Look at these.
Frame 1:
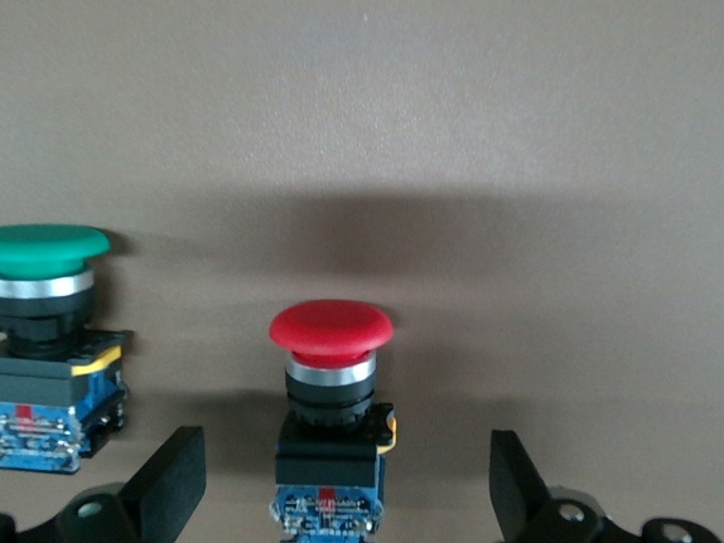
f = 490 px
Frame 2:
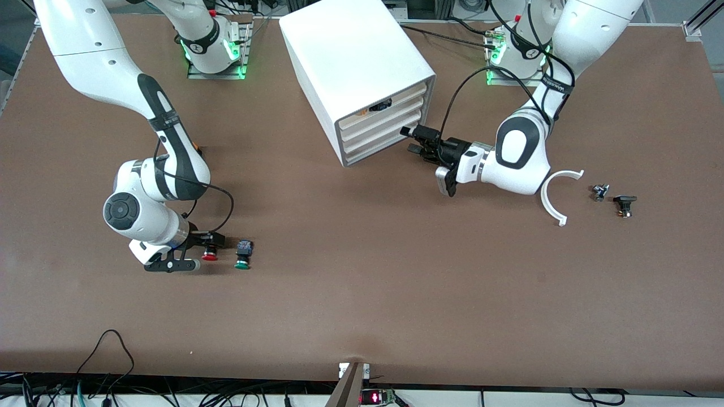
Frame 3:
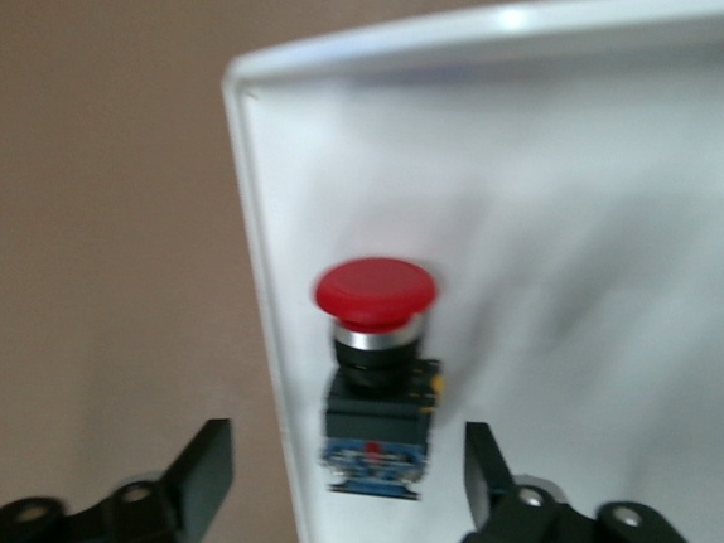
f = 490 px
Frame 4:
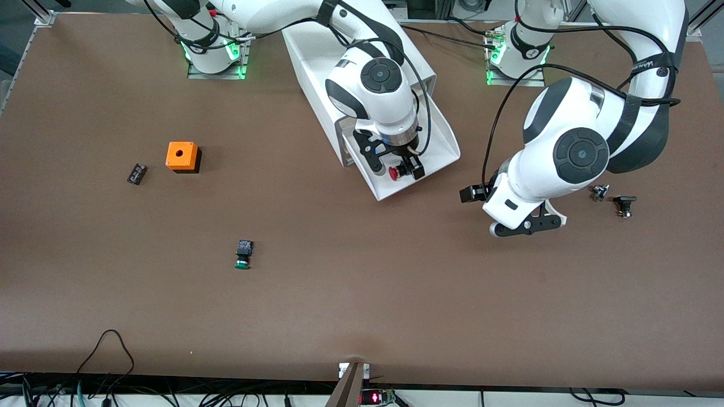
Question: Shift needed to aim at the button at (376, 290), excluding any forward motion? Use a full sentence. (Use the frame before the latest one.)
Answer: For a straight-on approach to the button at (376, 290), shift the end effector 0.3 inches right and 2.0 inches up.

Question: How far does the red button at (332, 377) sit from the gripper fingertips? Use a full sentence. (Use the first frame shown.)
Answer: From the end effector fingertips to the red button at (332, 377) it is 1.2 inches.

